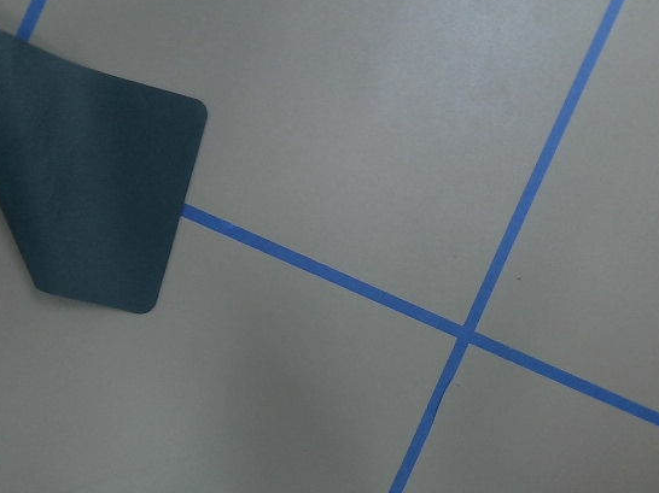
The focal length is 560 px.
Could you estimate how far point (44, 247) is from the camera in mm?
392

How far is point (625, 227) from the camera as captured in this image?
44.8 cm

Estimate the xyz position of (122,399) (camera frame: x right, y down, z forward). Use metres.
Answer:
(-0.154, 0.114, 0.413)

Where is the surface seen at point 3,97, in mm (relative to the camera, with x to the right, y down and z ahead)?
(-227, -104, 381)

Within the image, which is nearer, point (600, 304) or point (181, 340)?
point (181, 340)

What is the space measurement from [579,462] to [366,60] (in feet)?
1.179

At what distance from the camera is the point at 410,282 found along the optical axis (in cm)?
43.2

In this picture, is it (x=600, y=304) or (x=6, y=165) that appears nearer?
(x=6, y=165)

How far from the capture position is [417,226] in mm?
432

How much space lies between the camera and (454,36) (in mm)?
431

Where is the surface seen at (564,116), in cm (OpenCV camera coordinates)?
(18.5, -10.3, 44.1)

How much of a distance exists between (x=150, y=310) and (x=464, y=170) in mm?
262

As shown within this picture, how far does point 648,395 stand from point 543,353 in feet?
0.314

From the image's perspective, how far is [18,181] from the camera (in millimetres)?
387

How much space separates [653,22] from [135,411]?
50.6 centimetres

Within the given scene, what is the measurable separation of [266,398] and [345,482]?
9.0cm

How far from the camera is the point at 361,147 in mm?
426

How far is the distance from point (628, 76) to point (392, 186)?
0.689 ft

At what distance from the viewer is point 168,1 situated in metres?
0.410

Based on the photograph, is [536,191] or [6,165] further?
[536,191]

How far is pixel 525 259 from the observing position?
441mm
